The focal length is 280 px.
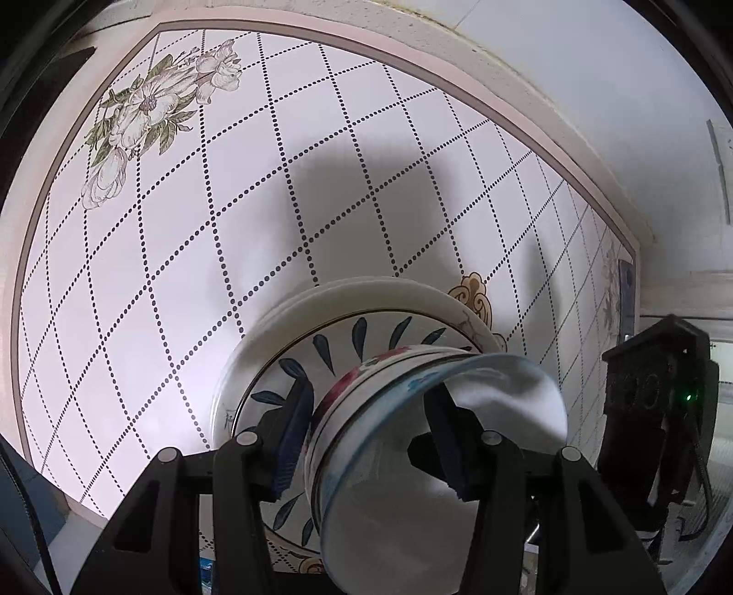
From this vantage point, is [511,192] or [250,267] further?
[511,192]

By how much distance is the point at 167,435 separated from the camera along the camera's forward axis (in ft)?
0.492

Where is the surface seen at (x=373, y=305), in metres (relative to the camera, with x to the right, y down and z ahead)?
(0.003, -0.003, 0.150)

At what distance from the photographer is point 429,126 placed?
0.684 feet

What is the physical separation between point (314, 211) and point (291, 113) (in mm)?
89

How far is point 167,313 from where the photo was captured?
0.153 m

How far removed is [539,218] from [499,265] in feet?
0.299

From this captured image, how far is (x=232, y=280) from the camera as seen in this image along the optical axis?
167 mm

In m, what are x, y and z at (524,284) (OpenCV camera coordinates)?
(0.152, -0.025, 0.242)

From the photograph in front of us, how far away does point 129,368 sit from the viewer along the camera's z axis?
0.468 ft

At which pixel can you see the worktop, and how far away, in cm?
(183, 229), 15.5 cm

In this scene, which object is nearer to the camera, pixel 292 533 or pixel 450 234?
pixel 292 533

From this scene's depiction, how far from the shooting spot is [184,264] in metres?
0.156

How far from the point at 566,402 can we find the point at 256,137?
0.423m

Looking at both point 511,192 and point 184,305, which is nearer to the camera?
point 184,305

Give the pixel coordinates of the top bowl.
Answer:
(397, 496)

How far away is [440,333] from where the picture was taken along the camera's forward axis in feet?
0.544

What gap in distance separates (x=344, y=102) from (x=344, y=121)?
22mm

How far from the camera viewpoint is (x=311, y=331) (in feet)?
0.461
